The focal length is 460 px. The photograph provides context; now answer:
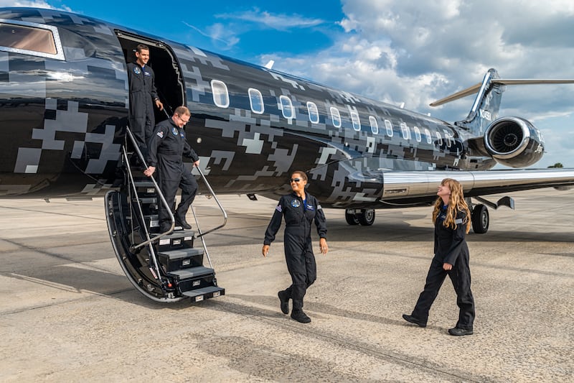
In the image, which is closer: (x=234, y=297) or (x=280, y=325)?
(x=280, y=325)

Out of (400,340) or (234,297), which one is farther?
(234,297)

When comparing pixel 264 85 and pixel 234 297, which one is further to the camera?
pixel 264 85

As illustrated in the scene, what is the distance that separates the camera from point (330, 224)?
640 inches

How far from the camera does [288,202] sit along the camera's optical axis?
204 inches

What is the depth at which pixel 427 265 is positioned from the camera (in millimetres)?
8203

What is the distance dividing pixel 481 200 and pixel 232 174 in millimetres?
9366

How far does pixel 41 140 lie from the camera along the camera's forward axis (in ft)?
18.0

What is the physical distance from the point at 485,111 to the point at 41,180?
19.0m

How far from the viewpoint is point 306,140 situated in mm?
9156

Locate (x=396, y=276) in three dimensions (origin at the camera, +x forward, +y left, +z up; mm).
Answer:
(7305, -1732, -1341)

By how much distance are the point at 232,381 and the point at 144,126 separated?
3954 millimetres

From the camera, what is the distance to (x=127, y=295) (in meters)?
6.14

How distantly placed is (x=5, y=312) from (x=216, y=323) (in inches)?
101

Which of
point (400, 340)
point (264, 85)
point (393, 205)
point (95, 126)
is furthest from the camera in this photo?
point (393, 205)

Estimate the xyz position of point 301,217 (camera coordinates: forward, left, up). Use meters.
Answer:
(5.12, -0.16, -0.29)

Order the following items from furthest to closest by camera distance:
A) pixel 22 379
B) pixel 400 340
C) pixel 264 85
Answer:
1. pixel 264 85
2. pixel 400 340
3. pixel 22 379

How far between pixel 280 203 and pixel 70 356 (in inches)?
99.0

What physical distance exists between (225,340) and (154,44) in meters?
4.79

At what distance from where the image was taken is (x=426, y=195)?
36.0ft

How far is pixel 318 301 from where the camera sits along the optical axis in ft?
19.3

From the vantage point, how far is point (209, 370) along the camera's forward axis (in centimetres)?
374

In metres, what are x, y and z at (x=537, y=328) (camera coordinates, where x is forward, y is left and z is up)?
(4.84, -2.62, -1.44)
